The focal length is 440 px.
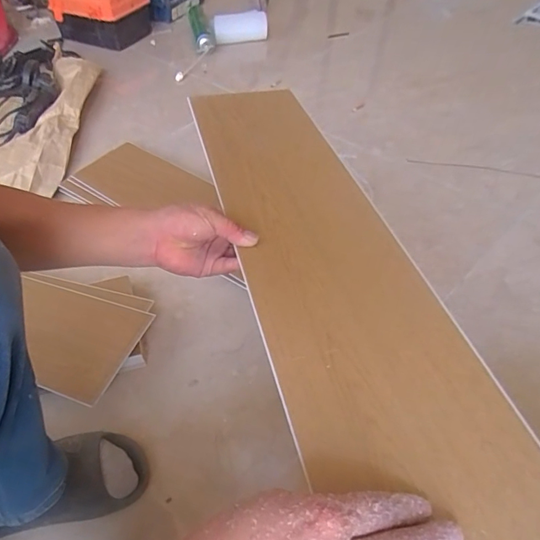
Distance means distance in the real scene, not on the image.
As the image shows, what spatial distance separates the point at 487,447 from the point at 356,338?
0.126 meters

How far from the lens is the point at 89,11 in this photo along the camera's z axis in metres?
1.546

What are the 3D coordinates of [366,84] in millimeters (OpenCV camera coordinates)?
(287, -575, 1435)

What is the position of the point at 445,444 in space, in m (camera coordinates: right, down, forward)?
(0.130, 0.134, 0.351)

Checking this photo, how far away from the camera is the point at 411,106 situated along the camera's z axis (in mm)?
1325

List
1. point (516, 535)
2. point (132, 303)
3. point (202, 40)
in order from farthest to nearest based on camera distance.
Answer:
point (202, 40)
point (132, 303)
point (516, 535)

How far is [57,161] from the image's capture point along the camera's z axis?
1075 millimetres

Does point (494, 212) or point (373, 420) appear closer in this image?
point (373, 420)

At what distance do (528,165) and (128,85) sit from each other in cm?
127.7

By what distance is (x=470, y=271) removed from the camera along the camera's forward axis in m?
0.879

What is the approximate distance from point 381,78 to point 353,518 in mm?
1429

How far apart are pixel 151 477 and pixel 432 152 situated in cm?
97.5

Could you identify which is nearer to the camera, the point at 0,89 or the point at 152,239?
the point at 152,239

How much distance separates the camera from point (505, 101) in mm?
1327

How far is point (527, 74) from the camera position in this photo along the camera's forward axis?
146.4 cm

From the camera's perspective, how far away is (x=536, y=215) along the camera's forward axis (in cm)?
100.2

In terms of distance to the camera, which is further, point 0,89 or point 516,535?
point 0,89

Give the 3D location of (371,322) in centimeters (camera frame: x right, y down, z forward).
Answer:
(9.2, 5.0, 42.6)

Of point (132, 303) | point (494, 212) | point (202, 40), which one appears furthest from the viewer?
point (202, 40)

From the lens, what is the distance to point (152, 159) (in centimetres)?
108.6

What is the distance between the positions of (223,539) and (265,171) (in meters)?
0.449

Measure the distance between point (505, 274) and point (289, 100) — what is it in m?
0.506

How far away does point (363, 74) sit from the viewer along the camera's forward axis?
1483 mm
